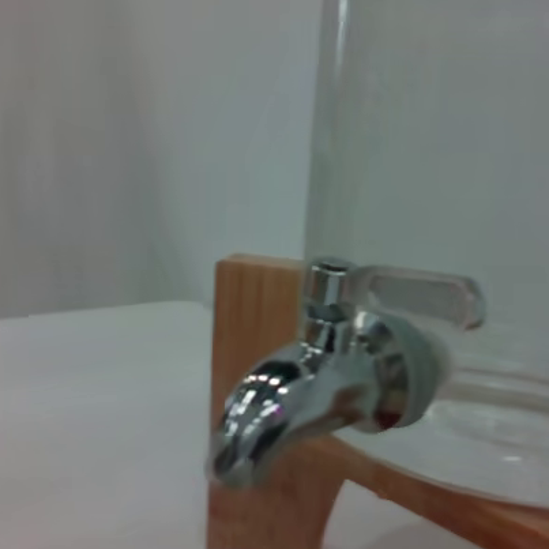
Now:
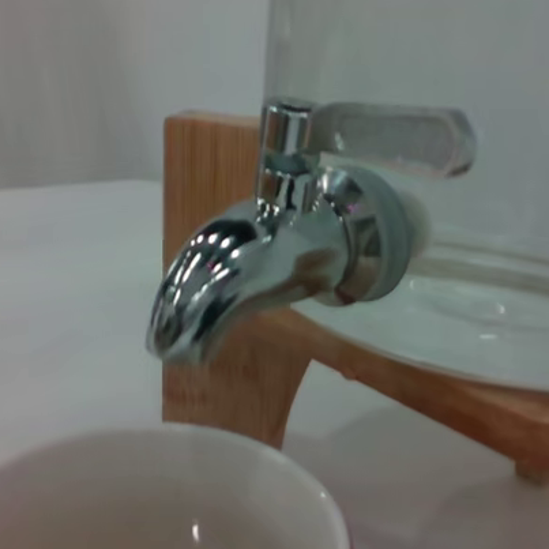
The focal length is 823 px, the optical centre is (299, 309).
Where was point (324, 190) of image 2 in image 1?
[359, 330]
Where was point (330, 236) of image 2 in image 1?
[364, 373]
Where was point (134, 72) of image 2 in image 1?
[171, 203]
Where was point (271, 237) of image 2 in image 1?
[314, 376]
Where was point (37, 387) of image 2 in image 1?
[85, 505]
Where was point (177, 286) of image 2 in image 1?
[233, 419]
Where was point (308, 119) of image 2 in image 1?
[345, 277]
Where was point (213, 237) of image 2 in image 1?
[264, 376]
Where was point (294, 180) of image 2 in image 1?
[333, 326]
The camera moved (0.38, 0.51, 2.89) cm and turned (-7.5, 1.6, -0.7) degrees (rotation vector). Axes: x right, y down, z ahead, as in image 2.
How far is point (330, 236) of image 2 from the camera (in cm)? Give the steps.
Match in image 1: (364, 373)
Lens distortion: small
Corrected for the turn = (364, 373) rotated by (7.5, -1.6, 0.7) degrees = (341, 266)
Parallax in y = 266 - 236 = 30 px
Pixels from centre = 266 - 309 = -43 px
Depth = (focal length * move down - pixels from centre * move ahead) / parallax = (823 * 0.51 - (-43) * 2.89) / 30 = (419.73 - (-124.27)) / 30 = 544 / 30 = 18.1 cm
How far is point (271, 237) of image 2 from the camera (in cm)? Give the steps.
Match in image 1: (314, 376)
Lens distortion: small
Corrected for the turn = (314, 376) rotated by (7.5, -1.6, 0.7) degrees = (291, 268)
Parallax in y = 268 - 237 = 31 px
Pixels from centre = 268 - 309 = -41 px
Depth = (focal length * move down - pixels from centre * move ahead) / parallax = (823 * 0.51 - (-41) * 2.89) / 31 = (419.73 - (-118.49)) / 31 = 538.22 / 31 = 17.4 cm
